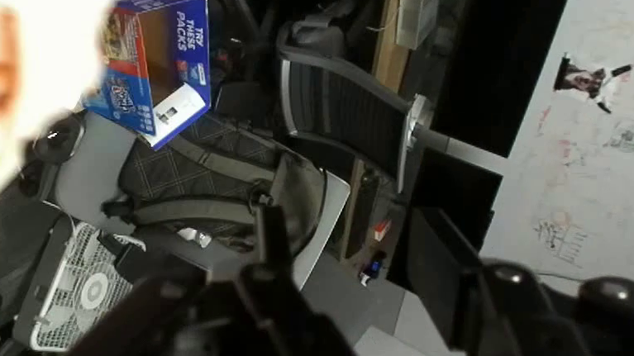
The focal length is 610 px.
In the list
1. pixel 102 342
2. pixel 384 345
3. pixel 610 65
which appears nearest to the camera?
pixel 102 342

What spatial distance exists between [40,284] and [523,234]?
2318mm

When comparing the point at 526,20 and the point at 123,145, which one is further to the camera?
the point at 526,20

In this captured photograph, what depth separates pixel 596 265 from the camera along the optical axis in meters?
3.120

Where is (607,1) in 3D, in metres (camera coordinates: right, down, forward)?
(1.185, -0.734, 2.656)

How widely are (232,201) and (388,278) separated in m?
1.807

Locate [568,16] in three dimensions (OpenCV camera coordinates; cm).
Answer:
(106.5, -69.9, 274.1)

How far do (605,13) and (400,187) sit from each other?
116.1 centimetres

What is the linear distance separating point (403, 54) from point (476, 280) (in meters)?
2.678

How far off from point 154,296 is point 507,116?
2849mm

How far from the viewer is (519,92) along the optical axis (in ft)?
9.009

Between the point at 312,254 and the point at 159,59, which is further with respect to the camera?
the point at 312,254

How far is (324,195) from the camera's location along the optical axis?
71.70 inches

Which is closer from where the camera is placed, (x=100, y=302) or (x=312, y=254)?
(x=312, y=254)

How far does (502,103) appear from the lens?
9.192 ft

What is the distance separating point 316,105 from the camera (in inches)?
100.46

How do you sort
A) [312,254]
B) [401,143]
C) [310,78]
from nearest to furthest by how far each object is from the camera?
[312,254], [401,143], [310,78]

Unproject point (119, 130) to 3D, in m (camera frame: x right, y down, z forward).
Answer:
(-0.559, -0.135, 1.656)

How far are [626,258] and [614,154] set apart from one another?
1.704ft

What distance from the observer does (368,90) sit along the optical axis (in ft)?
7.290

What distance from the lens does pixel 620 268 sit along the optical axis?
3.070 metres

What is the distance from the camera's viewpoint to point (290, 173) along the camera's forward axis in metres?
1.819

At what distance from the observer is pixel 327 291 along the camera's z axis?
256.6 cm
